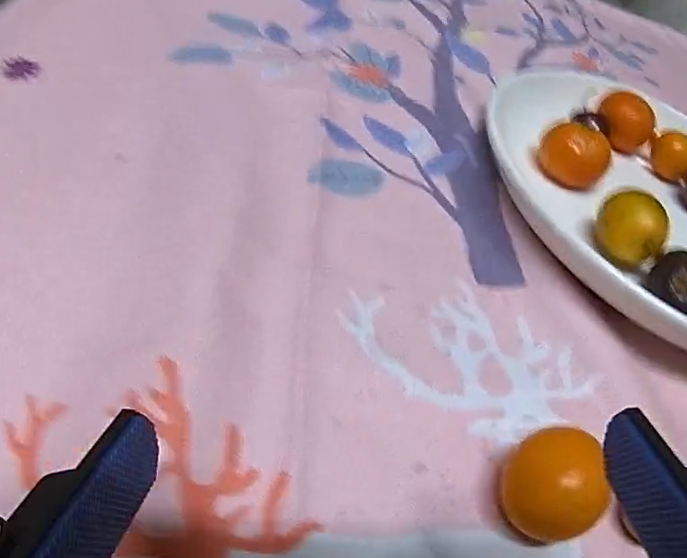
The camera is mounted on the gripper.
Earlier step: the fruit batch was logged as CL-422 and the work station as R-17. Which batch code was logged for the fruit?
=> CL-422
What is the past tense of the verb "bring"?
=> The past tense of "bring" is "brought".
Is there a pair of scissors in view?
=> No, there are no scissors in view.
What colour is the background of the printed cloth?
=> The background of the cloth is pink.
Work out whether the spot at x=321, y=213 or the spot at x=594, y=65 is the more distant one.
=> The spot at x=594, y=65.
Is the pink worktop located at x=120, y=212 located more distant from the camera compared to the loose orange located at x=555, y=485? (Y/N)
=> Y.
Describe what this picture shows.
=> A gripper's two dark jaws are above a patterned cloth, with a round orange fruit near the right jaw and a dish of small fruits at the upper right.
